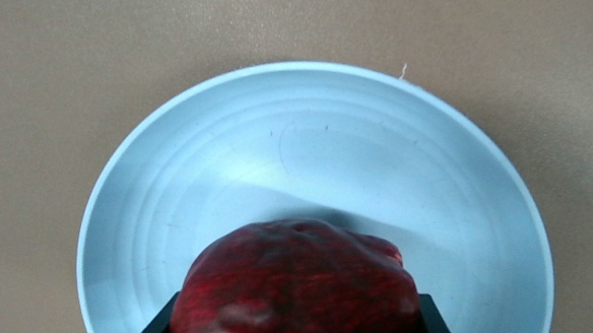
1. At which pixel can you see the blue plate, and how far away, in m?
<305, 155>, 0.17 metres
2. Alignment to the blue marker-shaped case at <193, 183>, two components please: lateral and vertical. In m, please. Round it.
Not visible.
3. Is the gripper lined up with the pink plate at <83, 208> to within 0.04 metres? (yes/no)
Not in the image.
